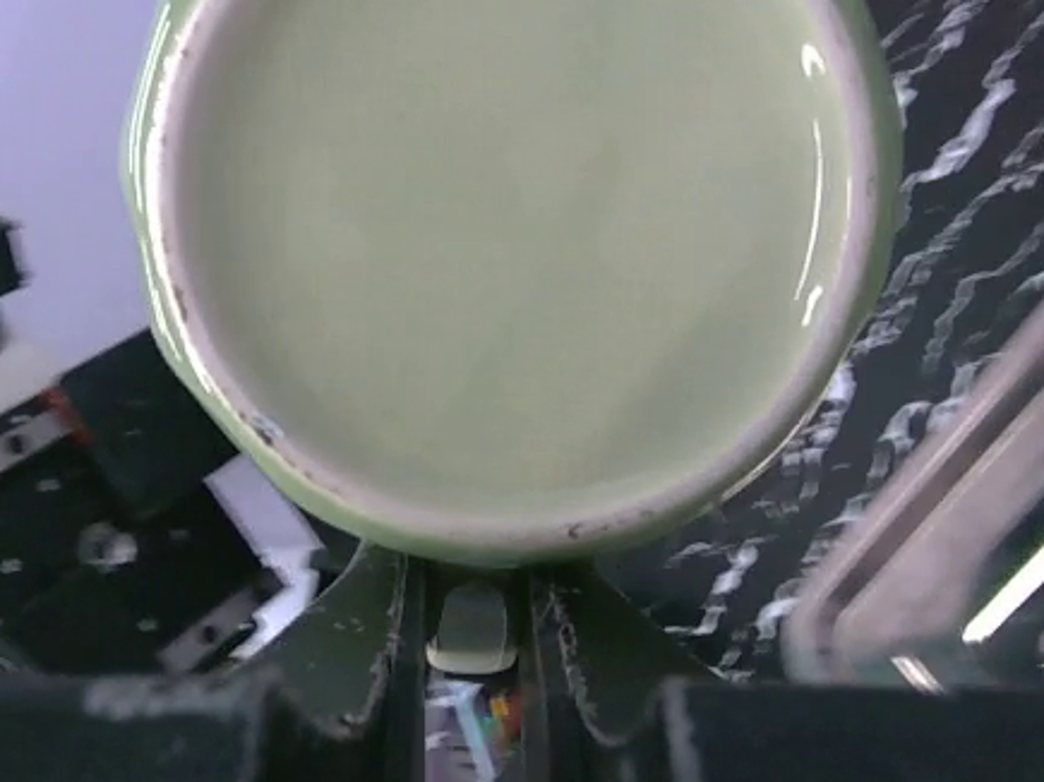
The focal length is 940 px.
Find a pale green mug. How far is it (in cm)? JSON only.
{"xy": [512, 142], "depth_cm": 10.1}
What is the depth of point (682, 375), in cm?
10.3
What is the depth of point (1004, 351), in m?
0.39
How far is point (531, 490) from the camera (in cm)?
10.2
